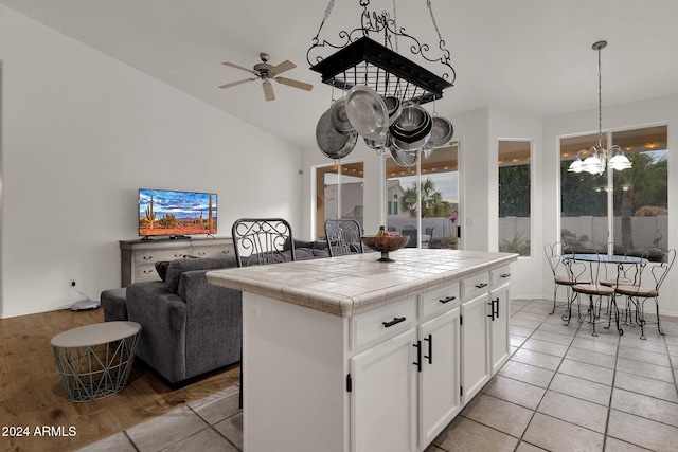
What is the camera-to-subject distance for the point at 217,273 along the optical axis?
67.7 inches

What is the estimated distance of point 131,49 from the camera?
479cm

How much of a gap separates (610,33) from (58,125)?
21.4ft

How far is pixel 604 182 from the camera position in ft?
15.5

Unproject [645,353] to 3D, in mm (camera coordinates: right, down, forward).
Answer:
(2733, 1133, 3064)

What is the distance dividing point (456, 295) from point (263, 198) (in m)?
5.76

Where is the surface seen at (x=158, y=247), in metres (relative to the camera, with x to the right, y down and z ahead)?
(-2.71, 0.32, 5.16)

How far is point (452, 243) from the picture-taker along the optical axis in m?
5.49

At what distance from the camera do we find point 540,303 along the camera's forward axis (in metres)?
4.92

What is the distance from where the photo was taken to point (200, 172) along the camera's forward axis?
20.2 ft

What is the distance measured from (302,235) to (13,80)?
207 inches

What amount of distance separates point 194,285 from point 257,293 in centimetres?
116

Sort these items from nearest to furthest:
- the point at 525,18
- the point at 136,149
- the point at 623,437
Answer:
the point at 623,437
the point at 525,18
the point at 136,149

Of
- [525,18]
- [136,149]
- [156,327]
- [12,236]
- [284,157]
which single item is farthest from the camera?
[284,157]

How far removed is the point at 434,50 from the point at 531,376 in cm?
335

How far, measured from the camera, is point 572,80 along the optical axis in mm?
4082

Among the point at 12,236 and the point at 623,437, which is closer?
the point at 623,437

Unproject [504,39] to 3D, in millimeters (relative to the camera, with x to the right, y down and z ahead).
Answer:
(1667, -1875, 3459)

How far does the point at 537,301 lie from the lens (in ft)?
16.6

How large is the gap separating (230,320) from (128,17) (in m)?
3.91

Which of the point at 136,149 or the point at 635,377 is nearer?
the point at 635,377

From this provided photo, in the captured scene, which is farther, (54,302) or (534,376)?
(54,302)

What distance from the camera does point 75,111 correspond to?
479 cm
